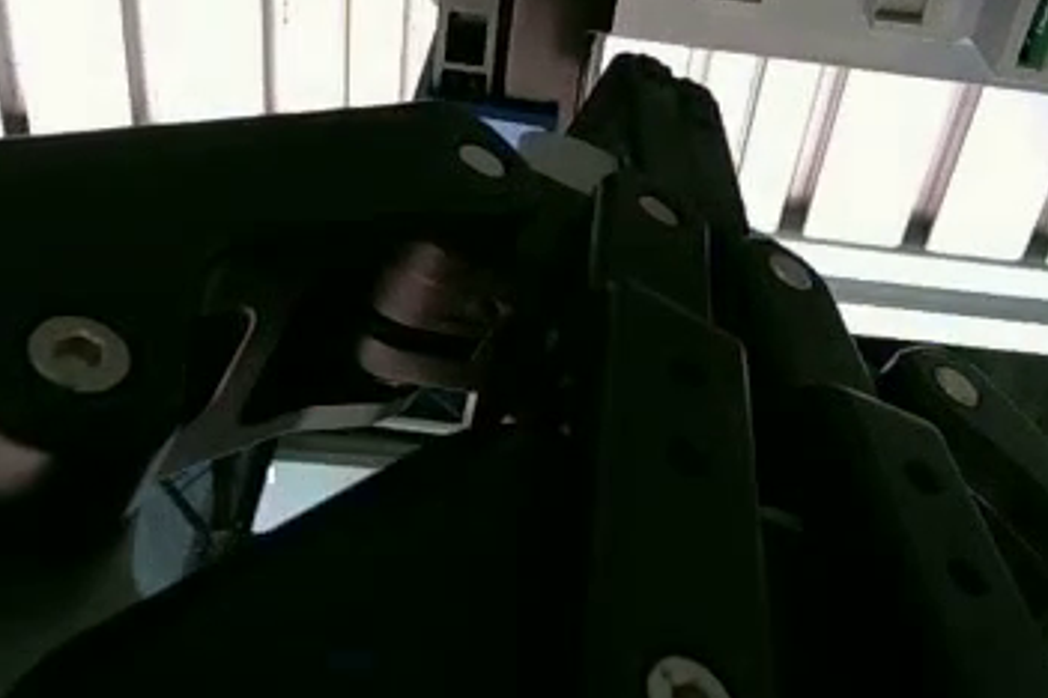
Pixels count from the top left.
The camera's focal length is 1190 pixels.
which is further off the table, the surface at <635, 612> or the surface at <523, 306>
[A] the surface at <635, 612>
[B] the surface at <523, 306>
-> [A]
